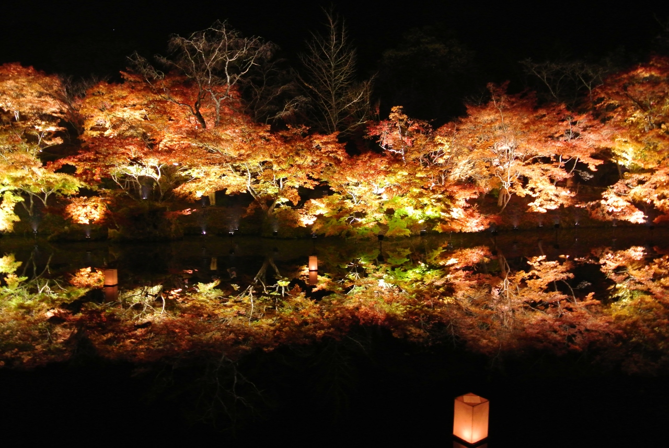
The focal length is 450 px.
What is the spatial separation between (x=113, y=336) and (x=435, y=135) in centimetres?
1239

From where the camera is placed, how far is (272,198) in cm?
1628

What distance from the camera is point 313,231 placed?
1528 centimetres

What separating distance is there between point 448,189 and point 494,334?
969 cm

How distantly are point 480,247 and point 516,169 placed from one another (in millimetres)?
4708

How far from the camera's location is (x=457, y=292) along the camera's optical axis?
7938 millimetres

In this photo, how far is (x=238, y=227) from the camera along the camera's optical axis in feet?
55.8

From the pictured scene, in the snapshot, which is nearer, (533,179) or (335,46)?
(533,179)

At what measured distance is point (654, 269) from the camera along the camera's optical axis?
962 cm

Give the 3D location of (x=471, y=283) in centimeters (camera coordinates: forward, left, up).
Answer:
(853, -262, -114)

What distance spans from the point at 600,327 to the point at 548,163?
56.4 ft

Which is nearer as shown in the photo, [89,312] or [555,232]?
[89,312]

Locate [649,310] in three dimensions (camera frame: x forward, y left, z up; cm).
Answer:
(674, -475, -130)

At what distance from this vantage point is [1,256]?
1230 centimetres

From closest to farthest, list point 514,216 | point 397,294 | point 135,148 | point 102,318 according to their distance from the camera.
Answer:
point 102,318 < point 397,294 < point 135,148 < point 514,216

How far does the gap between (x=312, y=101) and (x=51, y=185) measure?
1249 centimetres

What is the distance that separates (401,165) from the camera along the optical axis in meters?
14.4

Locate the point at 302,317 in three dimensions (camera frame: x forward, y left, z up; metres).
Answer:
(6.57, 0.47, -1.38)

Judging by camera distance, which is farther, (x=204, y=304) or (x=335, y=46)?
(x=335, y=46)

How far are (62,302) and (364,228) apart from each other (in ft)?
30.8

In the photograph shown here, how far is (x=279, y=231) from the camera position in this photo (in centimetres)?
1595

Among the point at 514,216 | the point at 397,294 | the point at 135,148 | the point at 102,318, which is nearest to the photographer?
the point at 102,318

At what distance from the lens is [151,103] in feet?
49.7
